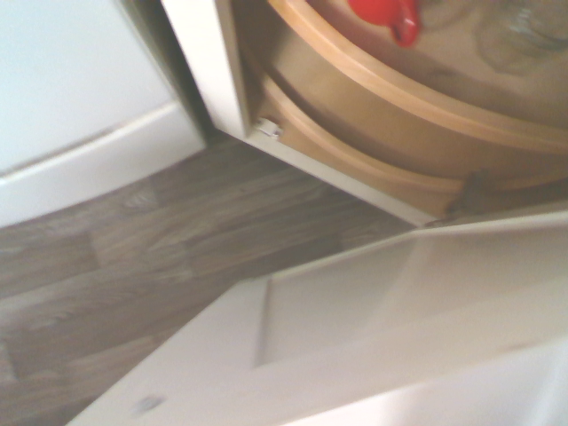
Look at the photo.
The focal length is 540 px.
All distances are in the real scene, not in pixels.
Measure the spot at pixel (x=253, y=264) to the spot at pixel (x=58, y=310), straight line. Tell me briefly. That's roughly 33.0 cm.
Check: the spot at pixel (x=189, y=297) nearer than 210 cm to camera? (Y/N) Y.
how far is it the spot at pixel (x=343, y=22) to the spot at pixel (x=160, y=177)
Tell me briefly. 53.0 cm or so.
Which has the lower depth value, the spot at pixel (x=343, y=22) or the spot at pixel (x=160, y=177)? Tell me briefly. The spot at pixel (x=343, y=22), I think.
Give the depth of the spot at pixel (x=134, y=217) relative to the camera. Tell me briefly. 90.7 cm or so.
Depth to the spot at pixel (x=58, y=310), please. Tell me briefly. Roughly 89.7 cm.
What depth does the camera see the spot at pixel (x=253, y=264) at? Tell me briefly. 91.0 cm or so.
